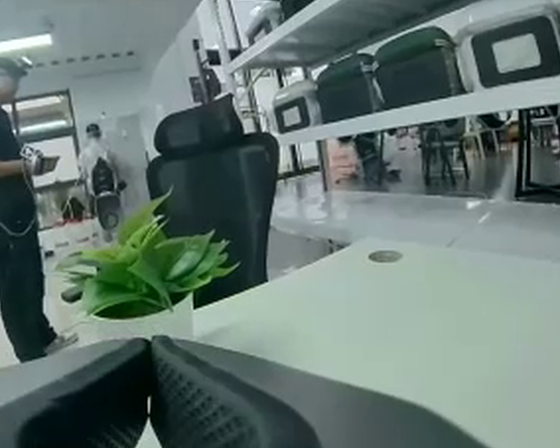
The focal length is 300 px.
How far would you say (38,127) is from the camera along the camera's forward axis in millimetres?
3393

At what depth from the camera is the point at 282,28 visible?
3.621 ft

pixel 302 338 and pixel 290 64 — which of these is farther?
pixel 290 64

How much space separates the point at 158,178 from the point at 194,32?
4.961m

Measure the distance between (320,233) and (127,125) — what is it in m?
3.587

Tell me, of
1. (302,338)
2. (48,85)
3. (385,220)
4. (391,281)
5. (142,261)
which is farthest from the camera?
(48,85)

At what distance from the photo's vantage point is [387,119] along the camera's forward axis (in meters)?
0.922

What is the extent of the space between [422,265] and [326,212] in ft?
3.478

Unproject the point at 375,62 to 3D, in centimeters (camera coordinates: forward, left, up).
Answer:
(103.9, -37.2, 54.8)

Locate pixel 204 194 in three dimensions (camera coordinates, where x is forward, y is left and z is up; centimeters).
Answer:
(96.3, 24.1, 9.5)

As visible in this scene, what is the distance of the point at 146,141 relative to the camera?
418.0cm

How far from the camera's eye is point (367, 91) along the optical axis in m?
1.143

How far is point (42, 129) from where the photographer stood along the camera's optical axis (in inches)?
135.35

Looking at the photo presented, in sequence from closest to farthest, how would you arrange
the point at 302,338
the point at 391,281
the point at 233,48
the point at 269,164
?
1. the point at 302,338
2. the point at 391,281
3. the point at 269,164
4. the point at 233,48

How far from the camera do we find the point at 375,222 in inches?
52.72

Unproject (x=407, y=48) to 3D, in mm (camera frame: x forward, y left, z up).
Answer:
(932, -450, 537)

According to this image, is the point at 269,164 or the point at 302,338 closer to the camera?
the point at 302,338

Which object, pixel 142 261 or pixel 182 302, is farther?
pixel 182 302

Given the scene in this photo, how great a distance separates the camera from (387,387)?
0.955ft

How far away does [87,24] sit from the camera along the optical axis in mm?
2588

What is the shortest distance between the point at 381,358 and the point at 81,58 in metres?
5.025

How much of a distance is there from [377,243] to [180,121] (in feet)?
2.392

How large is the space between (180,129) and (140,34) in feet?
11.990
